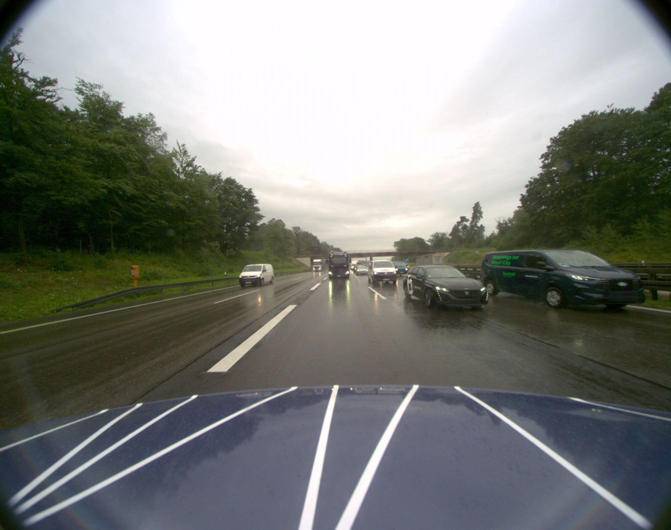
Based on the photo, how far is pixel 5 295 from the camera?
33.7 ft

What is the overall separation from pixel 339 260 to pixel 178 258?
18.2 m

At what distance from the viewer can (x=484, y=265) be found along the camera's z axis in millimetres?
11018

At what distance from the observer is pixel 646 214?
3654 centimetres

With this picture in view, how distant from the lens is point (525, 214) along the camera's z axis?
2521 inches

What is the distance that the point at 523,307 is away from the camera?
854cm

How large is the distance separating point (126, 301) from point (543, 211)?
2869 inches

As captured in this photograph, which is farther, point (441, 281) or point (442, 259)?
point (442, 259)

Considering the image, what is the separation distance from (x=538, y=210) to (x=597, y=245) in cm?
3199

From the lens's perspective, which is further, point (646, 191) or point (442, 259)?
point (442, 259)

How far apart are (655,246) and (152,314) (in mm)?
48995

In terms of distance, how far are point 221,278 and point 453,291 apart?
24.6m

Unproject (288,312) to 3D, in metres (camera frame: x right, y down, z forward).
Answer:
(-1.78, 1.63, 8.61)

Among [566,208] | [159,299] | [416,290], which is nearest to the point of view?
[416,290]

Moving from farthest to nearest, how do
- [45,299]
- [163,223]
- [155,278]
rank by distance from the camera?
[163,223]
[155,278]
[45,299]

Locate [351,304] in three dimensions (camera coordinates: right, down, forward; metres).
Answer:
(0.63, 1.53, 9.87)

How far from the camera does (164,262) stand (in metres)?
24.0

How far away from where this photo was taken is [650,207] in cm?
3425

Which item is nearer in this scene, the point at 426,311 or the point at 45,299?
the point at 426,311

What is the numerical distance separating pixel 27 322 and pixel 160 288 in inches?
265

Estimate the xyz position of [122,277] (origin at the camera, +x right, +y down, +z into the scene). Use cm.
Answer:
(-1522, 70, 1675)

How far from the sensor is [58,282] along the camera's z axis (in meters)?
12.8

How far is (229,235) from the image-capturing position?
38990mm
